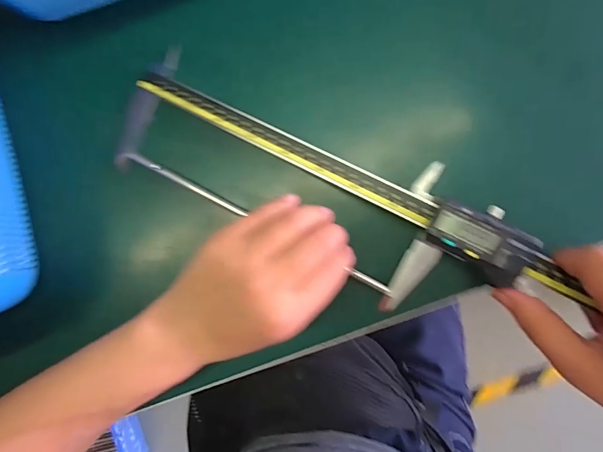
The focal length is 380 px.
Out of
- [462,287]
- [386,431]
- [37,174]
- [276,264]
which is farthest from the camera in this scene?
[386,431]

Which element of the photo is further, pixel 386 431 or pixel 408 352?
pixel 408 352

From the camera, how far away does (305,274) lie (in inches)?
8.04

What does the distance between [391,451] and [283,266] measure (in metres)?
0.237

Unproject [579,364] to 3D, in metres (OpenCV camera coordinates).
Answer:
(0.146, 0.073, 0.214)

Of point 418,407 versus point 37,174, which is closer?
point 37,174

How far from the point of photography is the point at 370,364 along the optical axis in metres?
0.363

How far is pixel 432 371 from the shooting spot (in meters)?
0.428

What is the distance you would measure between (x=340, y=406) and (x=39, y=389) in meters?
0.240

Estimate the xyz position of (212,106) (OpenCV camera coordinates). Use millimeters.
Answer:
(-62, -83, 257)

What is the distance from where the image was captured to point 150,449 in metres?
0.944

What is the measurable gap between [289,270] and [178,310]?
0.070 m

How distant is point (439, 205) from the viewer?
238 millimetres

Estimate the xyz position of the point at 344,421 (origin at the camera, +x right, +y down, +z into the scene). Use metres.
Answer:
(0.037, 0.173, 0.339)

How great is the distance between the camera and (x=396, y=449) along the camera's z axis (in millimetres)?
340

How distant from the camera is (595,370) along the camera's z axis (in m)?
0.210

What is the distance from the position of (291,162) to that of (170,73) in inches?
4.34

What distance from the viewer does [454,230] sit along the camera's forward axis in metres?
0.234

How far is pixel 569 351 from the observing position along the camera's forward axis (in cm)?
21.7

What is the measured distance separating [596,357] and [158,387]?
243 mm

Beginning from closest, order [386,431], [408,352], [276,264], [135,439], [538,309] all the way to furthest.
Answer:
[276,264]
[538,309]
[386,431]
[408,352]
[135,439]

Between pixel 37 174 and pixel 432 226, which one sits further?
pixel 37 174

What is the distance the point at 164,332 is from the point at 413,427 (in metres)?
0.255
